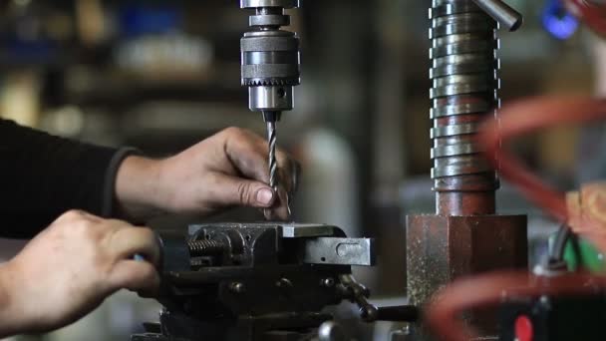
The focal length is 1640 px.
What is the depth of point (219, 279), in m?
1.184
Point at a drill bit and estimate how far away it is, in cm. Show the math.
Location: (272, 158)
Opposite edges: (270, 112), (271, 216)
Span in the image = √((271 - 270)² + (216 - 112)²) = 104 px
Real span ≈ 8.6 cm
Depth = focal length · real span / span in the image = 1640 · 8.6 / 104 = 135.6 cm
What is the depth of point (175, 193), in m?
1.545
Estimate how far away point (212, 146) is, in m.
1.488
